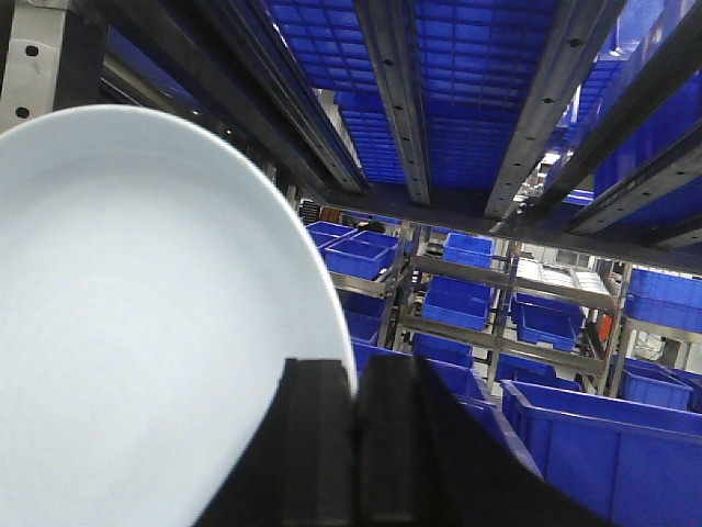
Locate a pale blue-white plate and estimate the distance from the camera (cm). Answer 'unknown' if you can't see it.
(144, 331), 16.6 centimeters

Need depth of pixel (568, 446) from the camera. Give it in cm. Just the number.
85.2

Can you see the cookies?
no

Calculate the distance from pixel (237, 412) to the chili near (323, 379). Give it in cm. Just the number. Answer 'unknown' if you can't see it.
unknown

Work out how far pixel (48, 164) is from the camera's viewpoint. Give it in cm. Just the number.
17.4

